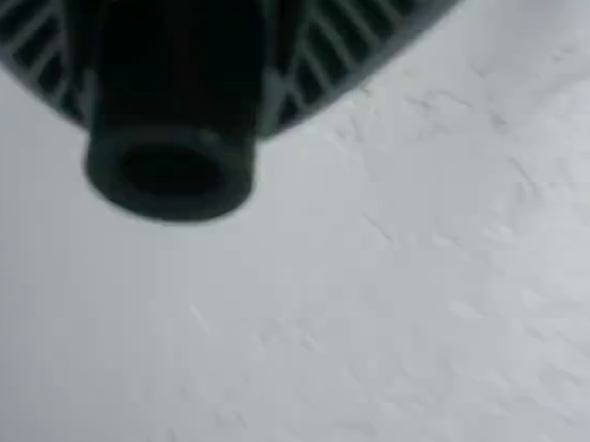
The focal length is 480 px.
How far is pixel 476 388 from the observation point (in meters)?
0.27

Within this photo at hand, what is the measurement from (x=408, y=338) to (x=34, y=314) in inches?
8.28

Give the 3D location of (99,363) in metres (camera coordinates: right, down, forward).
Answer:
(-0.109, 0.080, 0.272)

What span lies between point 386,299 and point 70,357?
0.18 m

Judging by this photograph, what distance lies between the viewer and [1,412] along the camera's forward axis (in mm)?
272

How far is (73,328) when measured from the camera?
10.74 inches

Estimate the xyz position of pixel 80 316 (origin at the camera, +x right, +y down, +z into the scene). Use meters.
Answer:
(-0.121, 0.054, 0.273)

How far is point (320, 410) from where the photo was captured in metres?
0.27

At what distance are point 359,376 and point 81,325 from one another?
15.8 centimetres

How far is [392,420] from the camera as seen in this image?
0.27m

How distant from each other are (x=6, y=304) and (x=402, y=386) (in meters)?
0.23

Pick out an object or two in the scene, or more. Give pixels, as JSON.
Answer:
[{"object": "black sleeve", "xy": [170, 164]}]

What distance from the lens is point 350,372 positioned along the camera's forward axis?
0.27m

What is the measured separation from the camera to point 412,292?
26.9 centimetres

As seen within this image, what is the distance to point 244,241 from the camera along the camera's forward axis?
0.895 feet
